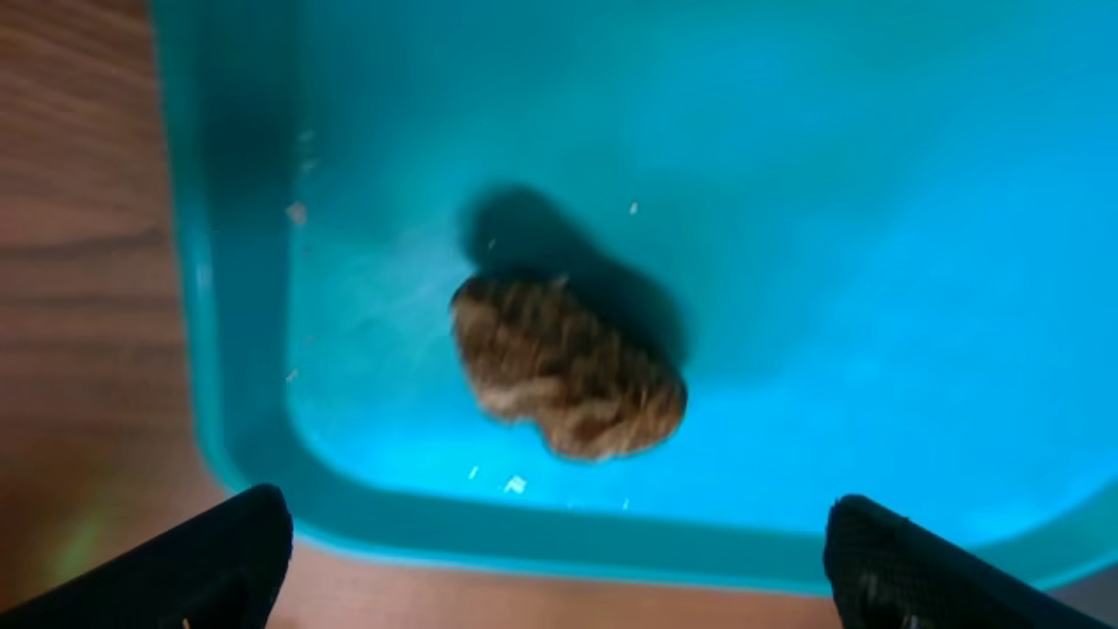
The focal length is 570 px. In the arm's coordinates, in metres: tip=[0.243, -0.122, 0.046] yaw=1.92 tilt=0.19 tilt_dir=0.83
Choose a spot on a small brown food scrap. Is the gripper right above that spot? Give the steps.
Small brown food scrap: at (561, 374)
Spot straight below the gripper: (546, 422)
Gap right in the picture ~ 0.003 m
Gap up in the picture ~ 0.009 m
Picture right, in the arm's axes = (cos(yaw), sin(yaw)) = (cos(1.92), sin(1.92)) = (-0.342, 0.940)
Picture up, in the arm's axes = (-sin(yaw), cos(yaw)) = (-0.940, -0.342)
Move = gap right * picture right + gap up * picture up = 0.003 * (-0.342, 0.940) + 0.009 * (-0.940, -0.342) = (-0.009, 0.000) m
Goal = tip + move = (0.243, -0.122) + (-0.009, 0.000) = (0.234, -0.122) m
Distance to move = sqrt((-0.009)**2 + 0.000**2) = 0.009 m
Lined up (within 0.02 m)? 0.009 < 0.02, so yes
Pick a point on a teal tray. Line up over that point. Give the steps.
Teal tray: at (813, 172)
Spot straight below the gripper: (546, 422)
Gap right in the picture ~ 0.059 m
Gap up in the picture ~ 0.038 m
Picture right, in the arm's axes = (cos(yaw), sin(yaw)) = (cos(1.92), sin(1.92)) = (-0.342, 0.940)
Picture up, in the arm's axes = (-sin(yaw), cos(yaw)) = (-0.940, -0.342)
Move = gap right * picture right + gap up * picture up = 0.059 * (-0.342, 0.940) + 0.038 * (-0.940, -0.342) = (-0.056, 0.042) m
Goal = tip + move = (0.243, -0.122) + (-0.056, 0.042) = (0.187, -0.080) m
Distance to move = sqrt((-0.056)**2 + 0.042**2) = 0.070 m
Already lined up (within 0.02 m)? 0.070 >= 0.02, so no
